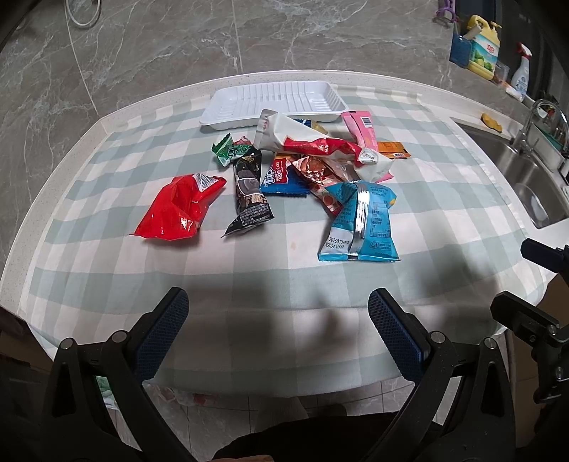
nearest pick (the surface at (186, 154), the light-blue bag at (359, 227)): light-blue bag at (359, 227)
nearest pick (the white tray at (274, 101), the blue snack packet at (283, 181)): blue snack packet
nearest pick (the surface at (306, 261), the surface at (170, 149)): surface at (306, 261)
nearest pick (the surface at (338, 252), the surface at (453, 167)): surface at (338, 252)
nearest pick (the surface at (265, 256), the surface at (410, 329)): surface at (410, 329)
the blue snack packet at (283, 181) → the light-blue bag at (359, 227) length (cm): 11
